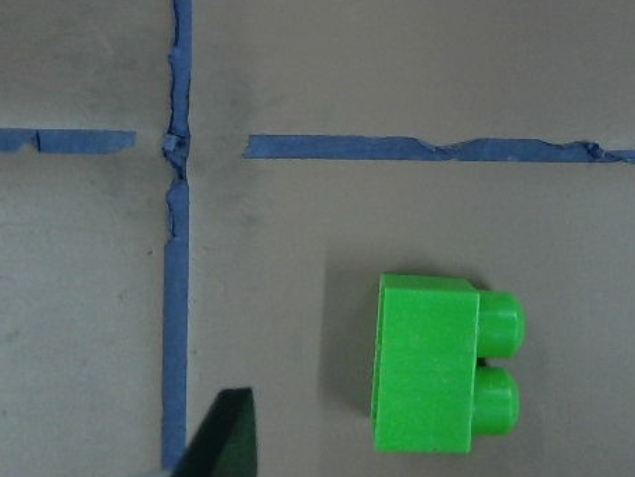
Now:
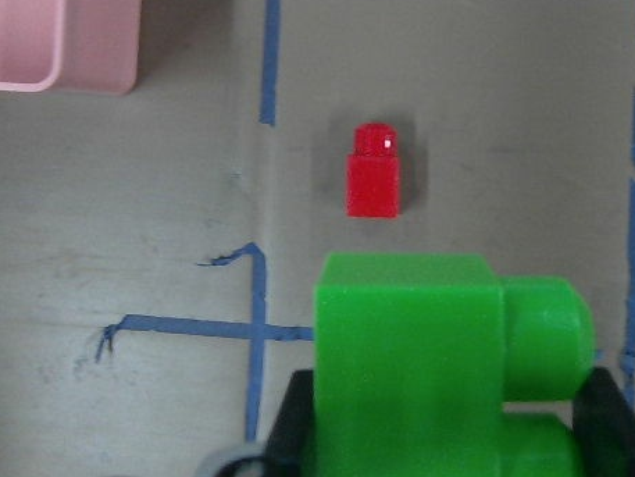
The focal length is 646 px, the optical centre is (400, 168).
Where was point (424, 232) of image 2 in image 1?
out of view
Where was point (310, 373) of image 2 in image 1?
on the gripper
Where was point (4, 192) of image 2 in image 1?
out of view
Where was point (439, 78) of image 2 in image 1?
out of view
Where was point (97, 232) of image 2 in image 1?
out of view
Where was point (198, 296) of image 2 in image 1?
out of view
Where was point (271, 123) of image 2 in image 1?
out of view
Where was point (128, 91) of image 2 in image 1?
out of view
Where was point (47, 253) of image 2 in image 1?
out of view
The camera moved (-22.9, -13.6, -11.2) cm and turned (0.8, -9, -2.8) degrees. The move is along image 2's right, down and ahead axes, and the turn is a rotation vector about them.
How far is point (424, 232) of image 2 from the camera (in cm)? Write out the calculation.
Same point in image 1: out of view, so can't triangulate
Depth by eye ≈ 41.0 cm
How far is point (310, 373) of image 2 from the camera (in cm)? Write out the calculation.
Same point in image 1: it moves with the camera, so can't triangulate
Depth by eye ≈ 14.9 cm
